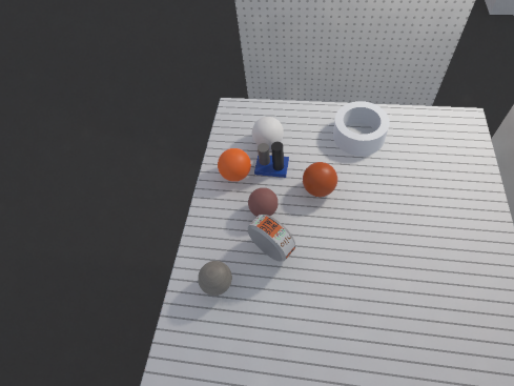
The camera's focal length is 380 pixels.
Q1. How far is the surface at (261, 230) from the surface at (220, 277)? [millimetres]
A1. 99 millimeters.

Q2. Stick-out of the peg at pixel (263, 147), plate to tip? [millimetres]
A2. 44 millimeters.

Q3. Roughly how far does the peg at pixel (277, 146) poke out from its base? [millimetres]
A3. 64 millimeters.

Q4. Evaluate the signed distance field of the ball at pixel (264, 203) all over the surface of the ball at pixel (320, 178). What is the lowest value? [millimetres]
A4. 56 millimeters.

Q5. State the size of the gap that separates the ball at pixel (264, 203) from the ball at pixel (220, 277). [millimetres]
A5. 107 millimeters.

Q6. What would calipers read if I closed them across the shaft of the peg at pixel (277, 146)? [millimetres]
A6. 23 millimeters.

